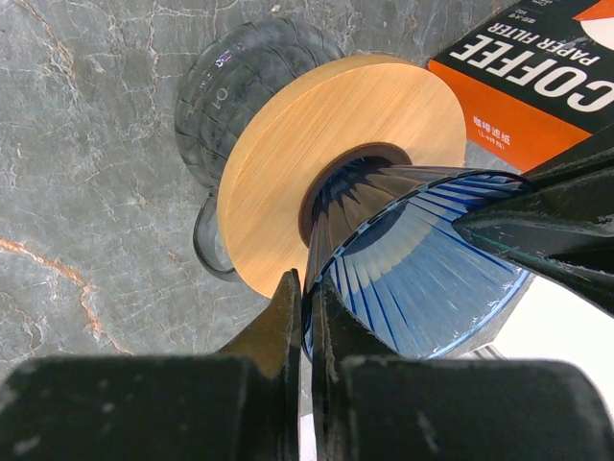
Give the range difference of pixel (484,353) relative to pixel (295,315). (in mm) Roughly is fine. Format: JSON
Answer:
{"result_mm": 606}
What is the direct line distance between pixel (35,237) and the filter box near (560,86) (mm)? Roughly is fine. Format: JSON
Answer:
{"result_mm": 307}
From this vantage point, how far off is the filter box near (560,86) (mm)? Roughly is fine. Format: JSON
Answer:
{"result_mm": 226}
How far is pixel (30,341) from where the picture was taken (mm)? Roughly is fine. Format: JSON
Answer:
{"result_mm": 278}
What depth does the camera see pixel (189,350) at (mm)? Roughly is fine. Format: JSON
Answer:
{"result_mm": 356}
I wonder if pixel (35,237) is further away from the camera than pixel (603,273). Format: JSON
Answer:
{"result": true}
Let me check the distance from pixel (484,353) to pixel (349,143). (in mm) Roughly is fine. Format: JSON
Answer:
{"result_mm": 667}
What's the range from the camera to pixel (349,143) (mm)? Roughly is fine. Format: JSON
Answer:
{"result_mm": 160}
